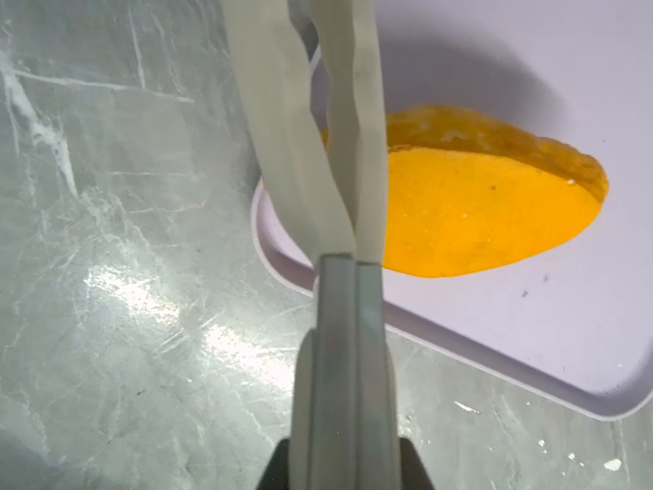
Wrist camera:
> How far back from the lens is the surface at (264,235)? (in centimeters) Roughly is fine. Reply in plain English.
The surface at (264,235) sits about 20 cm away.
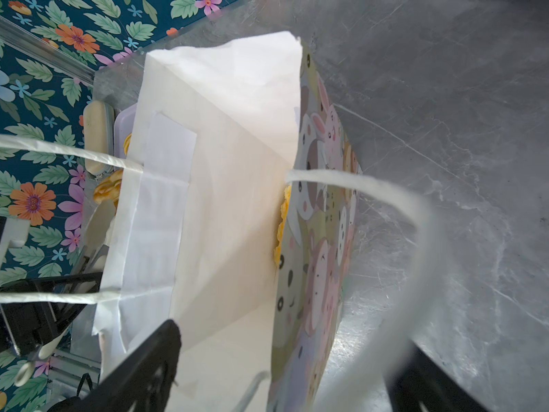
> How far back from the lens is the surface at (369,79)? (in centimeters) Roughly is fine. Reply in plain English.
The surface at (369,79) sits about 35 cm away.
